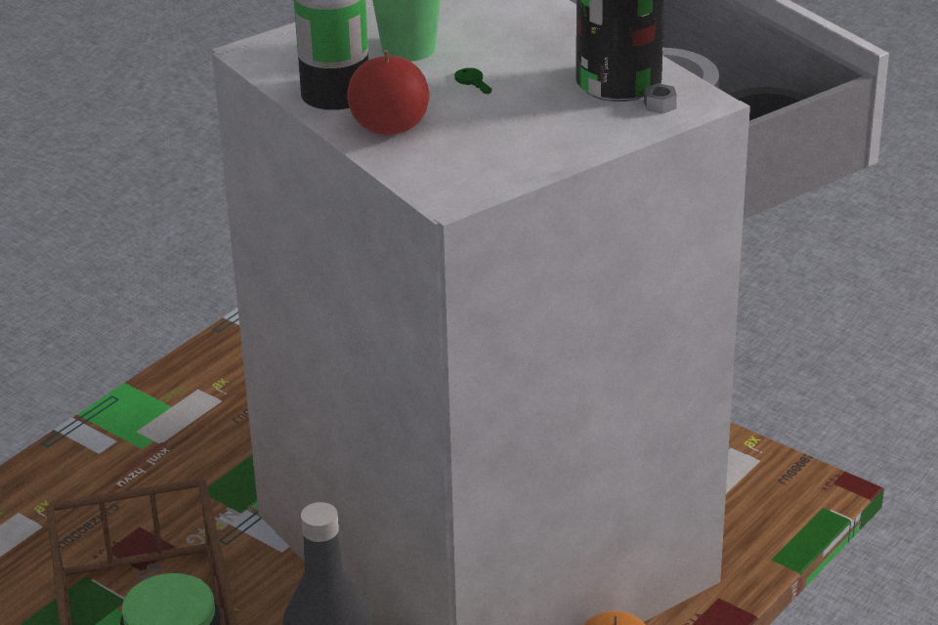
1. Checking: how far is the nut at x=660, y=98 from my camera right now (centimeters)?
178 cm
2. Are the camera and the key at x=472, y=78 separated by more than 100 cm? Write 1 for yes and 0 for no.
1
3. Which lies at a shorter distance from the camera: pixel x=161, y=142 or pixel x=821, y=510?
pixel x=821, y=510
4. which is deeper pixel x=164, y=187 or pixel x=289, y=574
pixel x=164, y=187
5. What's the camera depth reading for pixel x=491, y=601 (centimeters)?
190 cm
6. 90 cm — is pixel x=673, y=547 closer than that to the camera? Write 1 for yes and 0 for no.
0
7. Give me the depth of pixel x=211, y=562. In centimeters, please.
213 cm
